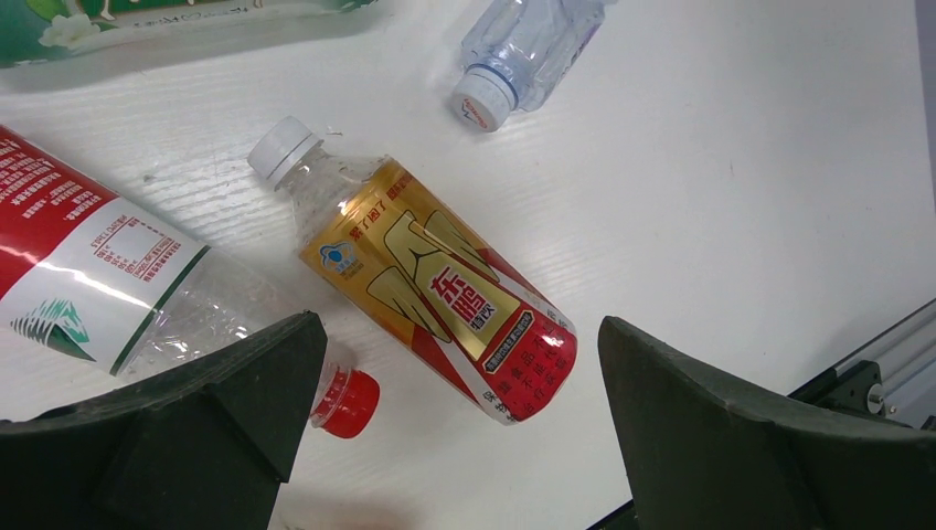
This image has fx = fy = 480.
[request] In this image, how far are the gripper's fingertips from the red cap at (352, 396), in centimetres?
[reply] Roughly 10.3 centimetres.
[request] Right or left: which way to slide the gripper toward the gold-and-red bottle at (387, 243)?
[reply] Easy: left.
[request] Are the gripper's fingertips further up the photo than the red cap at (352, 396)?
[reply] Yes.
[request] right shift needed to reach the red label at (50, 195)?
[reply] No
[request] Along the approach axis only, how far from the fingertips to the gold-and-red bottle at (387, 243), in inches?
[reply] Still 2.2 inches.
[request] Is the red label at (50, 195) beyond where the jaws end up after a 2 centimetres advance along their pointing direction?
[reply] Yes
